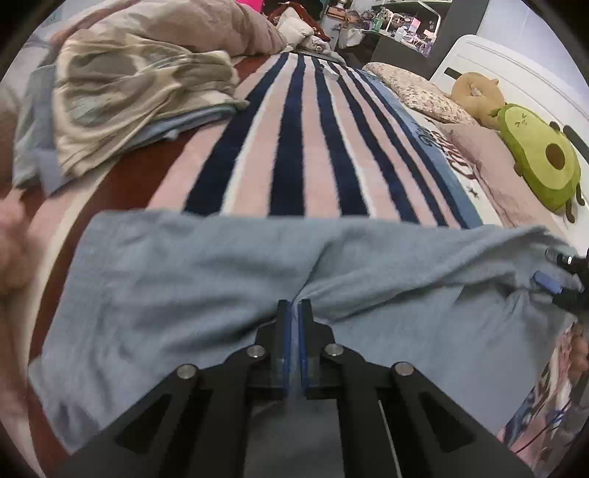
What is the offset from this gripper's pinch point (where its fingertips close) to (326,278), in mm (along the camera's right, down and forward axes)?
(21, -15, 9)

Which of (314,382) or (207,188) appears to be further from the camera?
(207,188)

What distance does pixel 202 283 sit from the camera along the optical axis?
112 mm

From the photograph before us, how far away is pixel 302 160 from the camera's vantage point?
0.247 m

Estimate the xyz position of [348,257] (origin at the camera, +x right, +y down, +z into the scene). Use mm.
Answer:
(38, 7, 150)

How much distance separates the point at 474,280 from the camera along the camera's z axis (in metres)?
0.165

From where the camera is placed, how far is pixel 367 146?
12.61 inches

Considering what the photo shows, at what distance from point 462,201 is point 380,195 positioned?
0.216 metres

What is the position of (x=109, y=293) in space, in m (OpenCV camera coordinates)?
(-0.103, 0.026, 0.094)

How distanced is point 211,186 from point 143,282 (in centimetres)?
11.6

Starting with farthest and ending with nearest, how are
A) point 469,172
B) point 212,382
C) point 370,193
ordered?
1. point 469,172
2. point 370,193
3. point 212,382

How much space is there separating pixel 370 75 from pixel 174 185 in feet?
3.592

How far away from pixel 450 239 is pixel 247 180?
20.2 cm

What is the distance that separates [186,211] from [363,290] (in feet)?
0.480

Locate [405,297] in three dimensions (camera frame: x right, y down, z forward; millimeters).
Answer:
(83, 37, 149)

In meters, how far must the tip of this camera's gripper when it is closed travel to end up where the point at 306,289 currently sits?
0.013

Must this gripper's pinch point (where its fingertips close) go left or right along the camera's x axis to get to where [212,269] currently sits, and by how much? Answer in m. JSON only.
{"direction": "left", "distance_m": 0.044}

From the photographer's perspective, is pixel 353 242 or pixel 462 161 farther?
pixel 462 161

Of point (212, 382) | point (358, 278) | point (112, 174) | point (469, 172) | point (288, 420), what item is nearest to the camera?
point (212, 382)

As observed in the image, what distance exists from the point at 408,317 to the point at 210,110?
310 mm

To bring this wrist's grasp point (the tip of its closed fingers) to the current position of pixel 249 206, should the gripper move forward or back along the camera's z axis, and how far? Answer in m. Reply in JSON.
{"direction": "forward", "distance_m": 0.057}

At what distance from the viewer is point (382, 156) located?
12.25 inches

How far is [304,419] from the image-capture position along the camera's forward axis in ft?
0.327

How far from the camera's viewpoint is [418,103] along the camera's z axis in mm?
578

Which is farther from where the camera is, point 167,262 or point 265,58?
point 265,58

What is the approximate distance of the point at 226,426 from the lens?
1.65 inches

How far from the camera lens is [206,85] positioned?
0.241 meters
